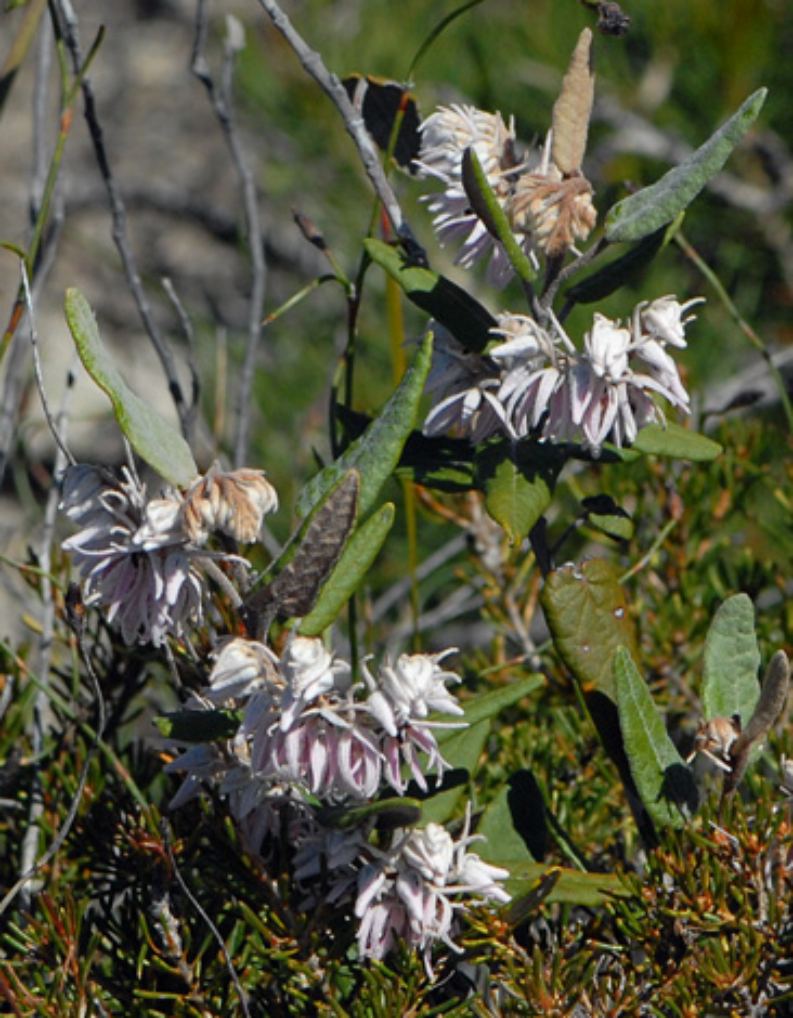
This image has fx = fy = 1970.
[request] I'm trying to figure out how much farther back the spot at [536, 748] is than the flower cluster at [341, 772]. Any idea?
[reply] 0.178 metres.
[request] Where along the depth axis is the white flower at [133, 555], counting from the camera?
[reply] 0.469 metres.
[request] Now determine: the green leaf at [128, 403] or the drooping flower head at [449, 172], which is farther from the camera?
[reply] The drooping flower head.
